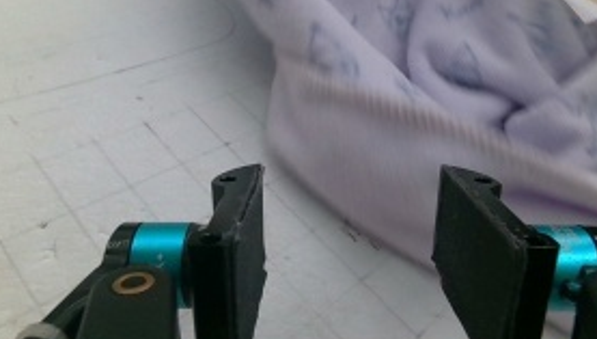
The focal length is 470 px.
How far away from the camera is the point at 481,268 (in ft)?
0.264

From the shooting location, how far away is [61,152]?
0.157 m

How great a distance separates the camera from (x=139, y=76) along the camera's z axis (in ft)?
0.632

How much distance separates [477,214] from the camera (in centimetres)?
8.3

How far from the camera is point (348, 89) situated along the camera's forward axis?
14.4 cm

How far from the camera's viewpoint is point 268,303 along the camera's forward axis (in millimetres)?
135

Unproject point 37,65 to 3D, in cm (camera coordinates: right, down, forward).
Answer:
(-10.1, -4.0, 18.3)

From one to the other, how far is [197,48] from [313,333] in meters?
0.141

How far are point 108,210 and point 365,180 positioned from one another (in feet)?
0.266

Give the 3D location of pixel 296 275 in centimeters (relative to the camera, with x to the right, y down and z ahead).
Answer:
(-0.1, 3.3, 14.4)

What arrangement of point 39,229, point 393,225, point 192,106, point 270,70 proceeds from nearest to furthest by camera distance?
point 39,229 < point 393,225 < point 192,106 < point 270,70

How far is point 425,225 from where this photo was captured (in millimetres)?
148

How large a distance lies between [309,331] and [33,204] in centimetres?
9.0

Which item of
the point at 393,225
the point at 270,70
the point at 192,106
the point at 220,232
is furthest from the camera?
the point at 270,70

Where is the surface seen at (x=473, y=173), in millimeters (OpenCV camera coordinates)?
(36, 1, 96)

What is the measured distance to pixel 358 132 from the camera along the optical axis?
0.145m

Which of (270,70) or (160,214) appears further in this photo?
(270,70)

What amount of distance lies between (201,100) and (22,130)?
0.065m

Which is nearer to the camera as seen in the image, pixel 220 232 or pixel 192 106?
pixel 220 232

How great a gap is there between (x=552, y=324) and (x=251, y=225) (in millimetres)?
122

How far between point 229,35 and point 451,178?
16.4 centimetres

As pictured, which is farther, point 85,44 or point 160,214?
point 85,44

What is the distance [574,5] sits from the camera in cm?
38.2
